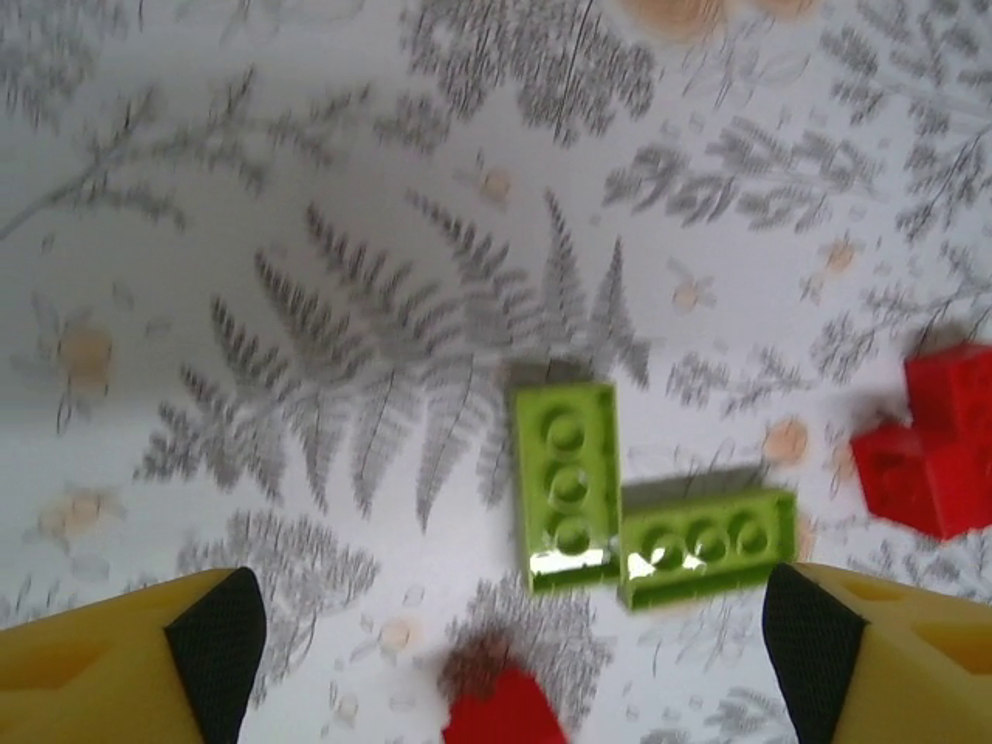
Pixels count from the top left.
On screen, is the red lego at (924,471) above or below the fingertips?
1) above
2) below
1

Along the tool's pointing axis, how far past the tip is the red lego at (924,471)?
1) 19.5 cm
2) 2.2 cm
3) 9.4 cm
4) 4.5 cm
3

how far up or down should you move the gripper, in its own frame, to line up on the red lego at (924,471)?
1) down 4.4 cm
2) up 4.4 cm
1

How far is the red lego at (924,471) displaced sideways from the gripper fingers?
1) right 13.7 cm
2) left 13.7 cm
1

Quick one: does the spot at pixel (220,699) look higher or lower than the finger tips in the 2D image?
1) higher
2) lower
2

